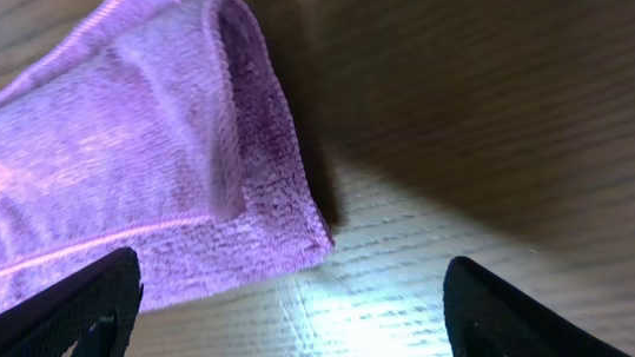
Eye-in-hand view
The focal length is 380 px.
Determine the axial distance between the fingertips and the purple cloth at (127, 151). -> 2.2 inches
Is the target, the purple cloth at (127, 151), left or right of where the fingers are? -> Left
